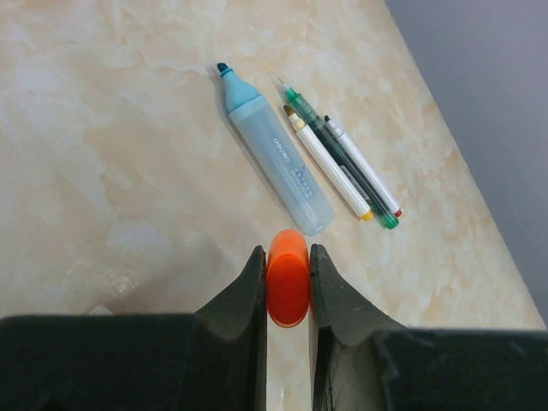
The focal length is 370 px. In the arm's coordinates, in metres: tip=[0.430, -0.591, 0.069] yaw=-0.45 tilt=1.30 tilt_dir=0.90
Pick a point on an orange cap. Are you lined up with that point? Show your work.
Orange cap: at (287, 267)
Going straight down, the gripper lands at: (239, 268)
Gap right in the image ≈ -0.018 m (measured parallel to the ground, though from here the point appears right of the landing spot)
Gap up in the image ≈ -0.011 m
Image right, in the arm's axes = (cos(yaw), sin(yaw)) = (cos(-0.45), sin(-0.45)) = (0.900, -0.435)
Image up, in the arm's axes = (-sin(yaw), cos(yaw)) = (0.435, 0.900)
Move = gap right × image right + gap up × image up = -0.018 × (0.900, -0.435) + (-0.011) × (0.435, 0.900) = (-0.021, -0.002) m
New position = tip + move = (0.430, -0.591) + (-0.021, -0.002) = (0.409, -0.593) m
Length of the move = √((-0.021)² + (-0.002)²) = 0.021 m
Lined up (within 0.02 m)? 0.021 ≥ 0.02, so no
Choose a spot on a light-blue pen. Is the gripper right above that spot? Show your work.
Light-blue pen: at (254, 119)
Going straight down, the gripper lands at: (239, 268)
Gap right in the image ≈ -0.006 m (measured parallel to the ground, though from here the point appears right of the landing spot)
Gap up in the image ≈ 0.074 m
Image right, in the arm's axes = (cos(yaw), sin(yaw)) = (cos(-0.45), sin(-0.45)) = (0.900, -0.435)
Image up, in the arm's axes = (-sin(yaw), cos(yaw)) = (0.435, 0.900)
Move = gap right × image right + gap up × image up = -0.006 × (0.900, -0.435) + 0.074 × (0.435, 0.900) = (0.027, 0.069) m
New position = tip + move = (0.430, -0.591) + (0.027, 0.069) = (0.457, -0.522) m
Length of the move = √(0.027² + 0.069²) = 0.074 m
Lined up (within 0.02 m)? 0.074 ≥ 0.02, so no
